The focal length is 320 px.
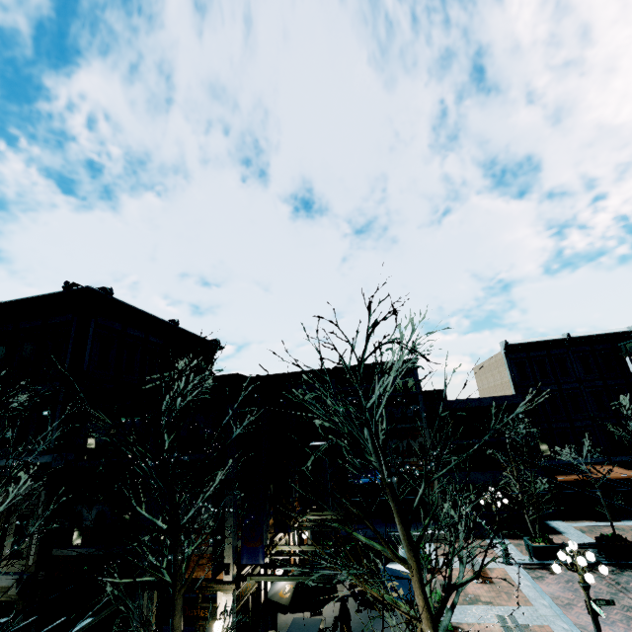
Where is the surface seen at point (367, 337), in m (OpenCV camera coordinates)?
(0.97, 0.40, 5.94)

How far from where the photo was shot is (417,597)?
5535 mm

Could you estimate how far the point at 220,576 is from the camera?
993 cm

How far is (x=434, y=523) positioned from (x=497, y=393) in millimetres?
17357

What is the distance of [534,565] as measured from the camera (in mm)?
16875

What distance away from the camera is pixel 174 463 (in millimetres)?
7855

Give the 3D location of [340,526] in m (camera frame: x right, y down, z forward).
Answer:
(0.46, 3.98, 5.97)

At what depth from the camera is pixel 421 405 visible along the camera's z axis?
1000 inches

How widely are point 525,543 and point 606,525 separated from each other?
914cm

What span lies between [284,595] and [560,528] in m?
20.7

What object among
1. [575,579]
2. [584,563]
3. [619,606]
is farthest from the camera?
[575,579]

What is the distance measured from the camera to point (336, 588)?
1177 cm

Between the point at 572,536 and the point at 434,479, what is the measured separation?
22971 mm

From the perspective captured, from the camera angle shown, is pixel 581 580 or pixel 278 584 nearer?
pixel 581 580

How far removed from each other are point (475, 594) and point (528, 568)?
15.1 feet

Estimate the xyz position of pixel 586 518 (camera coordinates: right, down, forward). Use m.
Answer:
(19.58, 14.71, 22.91)

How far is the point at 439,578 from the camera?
1614cm

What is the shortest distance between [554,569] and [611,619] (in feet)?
19.4

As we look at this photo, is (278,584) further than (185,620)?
Yes

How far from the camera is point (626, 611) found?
41.4 ft

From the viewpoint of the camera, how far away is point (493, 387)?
35250 millimetres

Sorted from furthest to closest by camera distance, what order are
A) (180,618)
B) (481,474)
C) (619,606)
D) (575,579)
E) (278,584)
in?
1. (481,474)
2. (575,579)
3. (619,606)
4. (278,584)
5. (180,618)

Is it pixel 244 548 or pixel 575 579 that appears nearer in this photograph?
pixel 244 548
